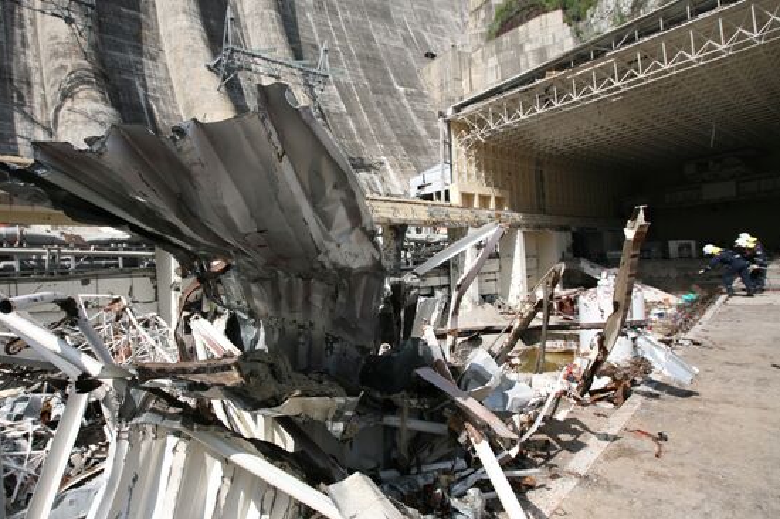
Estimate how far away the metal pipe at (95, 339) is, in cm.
278.5
